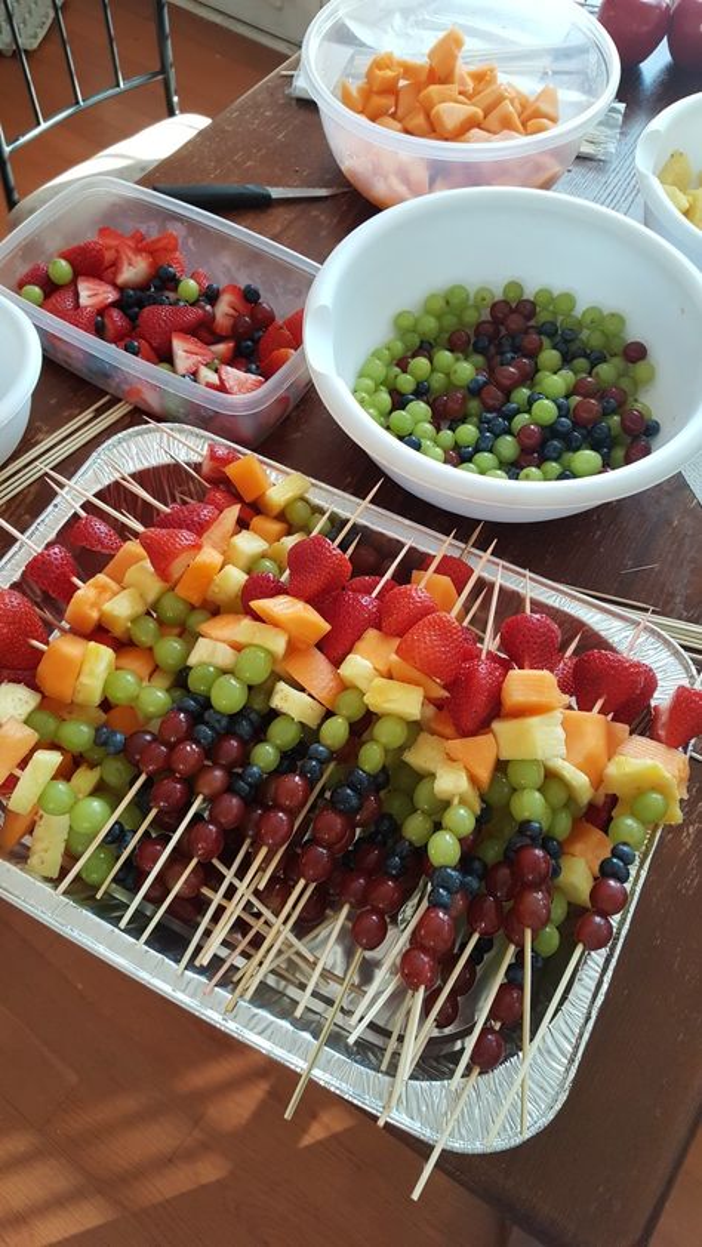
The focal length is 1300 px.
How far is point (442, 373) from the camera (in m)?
0.930
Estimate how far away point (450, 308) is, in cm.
96.3
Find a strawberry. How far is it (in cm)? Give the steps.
Location: (607, 680)
Opposite edges: (575, 684), (649, 670)
Size in the image = √((649 - 575)² + (684 - 670)²) = 75 px
Real size ≈ 4.2 cm
Depth = focal length × real size / size in the image = 1300 × 4.2 / 75 = 72.8 cm
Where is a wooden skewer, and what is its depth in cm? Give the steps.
Location: (323, 1035)
Opposite edges: (286, 1120), (362, 948)
Size in the image = √((362 - 286)² + (1120 - 948)²) = 188 px
Real size ≈ 9.2 cm
Depth = focal length × real size / size in the image = 1300 × 9.2 / 188 = 63.6 cm
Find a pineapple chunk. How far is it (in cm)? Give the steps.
Location: (530, 738)
Opposite edges: (495, 738), (565, 735)
Size in the image = √((565 - 495)² + (738 - 735)²) = 70 px
Real size ≈ 3.7 cm
Depth = focal length × real size / size in the image = 1300 × 3.7 / 70 = 68.7 cm
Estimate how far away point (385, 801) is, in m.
0.738
